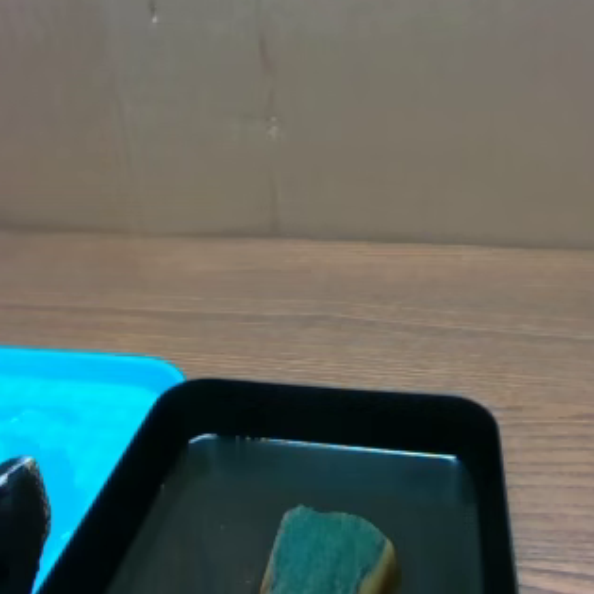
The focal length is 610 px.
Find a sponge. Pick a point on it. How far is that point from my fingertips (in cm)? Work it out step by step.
Where the fingertips would meet: at (334, 492), depth ≈ 9.5 cm
Sponge: at (332, 562), depth ≈ 26.2 cm
Forward = object depth - fingertip depth = 26.2 - 9.5 = 16.7 cm
Right of the fingertips ≈ -0.1 cm
Down from the fingertips ≈ 9.2 cm
Total distance = sqrt(forward^2 + right^2 + down^2) = sqrt(16.7^2 + (-0.1)^2 + 9.2^2) = 19.1 cm
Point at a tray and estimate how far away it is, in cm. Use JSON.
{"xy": [325, 410], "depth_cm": 35.3}
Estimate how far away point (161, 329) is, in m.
0.50
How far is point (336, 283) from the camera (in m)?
0.56
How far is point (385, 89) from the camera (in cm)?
57.1
